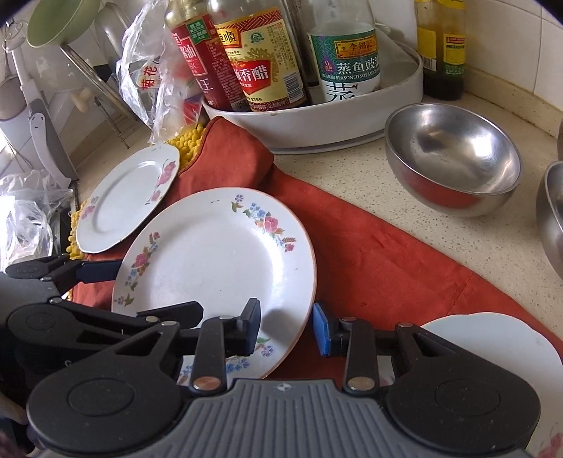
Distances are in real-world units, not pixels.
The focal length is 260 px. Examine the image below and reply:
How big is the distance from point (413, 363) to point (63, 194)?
604mm

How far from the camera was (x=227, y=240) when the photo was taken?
0.19 meters

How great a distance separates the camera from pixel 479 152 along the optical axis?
169 mm

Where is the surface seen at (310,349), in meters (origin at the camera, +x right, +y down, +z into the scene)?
(0.017, 0.064, 0.151)

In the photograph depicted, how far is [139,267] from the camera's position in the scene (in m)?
0.20

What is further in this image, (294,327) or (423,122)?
(423,122)

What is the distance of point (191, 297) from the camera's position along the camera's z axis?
0.579ft

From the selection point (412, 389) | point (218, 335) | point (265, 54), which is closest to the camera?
point (412, 389)

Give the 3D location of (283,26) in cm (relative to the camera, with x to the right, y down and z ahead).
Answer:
(0.0, -18.6, 16.9)

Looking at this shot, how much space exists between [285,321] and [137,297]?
13.9cm

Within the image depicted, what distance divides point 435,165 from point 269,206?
140 mm

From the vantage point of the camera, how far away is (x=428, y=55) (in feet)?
0.77

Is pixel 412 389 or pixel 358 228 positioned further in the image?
pixel 358 228

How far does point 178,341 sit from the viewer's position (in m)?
0.08

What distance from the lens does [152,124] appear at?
247 millimetres

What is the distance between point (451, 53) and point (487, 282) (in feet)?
0.93

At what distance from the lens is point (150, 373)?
0.179ft
